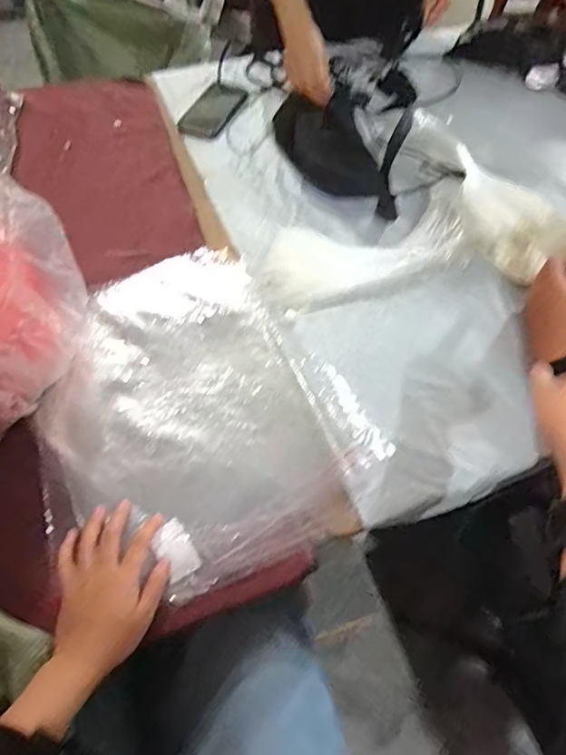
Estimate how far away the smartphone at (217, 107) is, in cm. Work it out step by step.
Opposite edges: (234, 86), (191, 137)
True span across the view ≈ 12.9 cm
Span in pixels = √((234 - 191)² + (137 - 86)²) = 67 px
Focal length ≈ 510 px
Distance from the camera = focal length × true span / span in pixels = 510 × 12.9 / 67 = 98.2 cm
